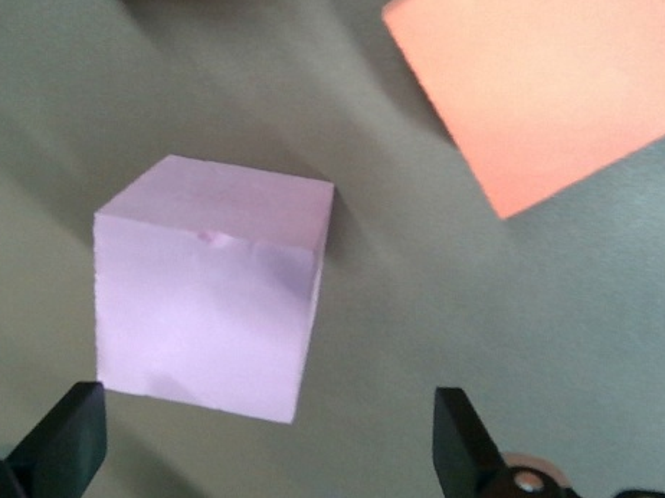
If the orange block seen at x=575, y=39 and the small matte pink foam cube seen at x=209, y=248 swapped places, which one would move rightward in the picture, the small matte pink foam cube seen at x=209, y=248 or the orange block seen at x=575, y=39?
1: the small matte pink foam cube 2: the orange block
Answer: 1
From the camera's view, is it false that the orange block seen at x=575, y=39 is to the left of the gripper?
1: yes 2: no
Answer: 1
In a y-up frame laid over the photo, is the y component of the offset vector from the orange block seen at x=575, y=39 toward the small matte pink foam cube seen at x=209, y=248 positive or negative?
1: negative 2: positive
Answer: 1
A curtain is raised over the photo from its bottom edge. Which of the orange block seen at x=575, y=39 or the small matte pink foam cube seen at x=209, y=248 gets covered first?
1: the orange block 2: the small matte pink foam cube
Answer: 2
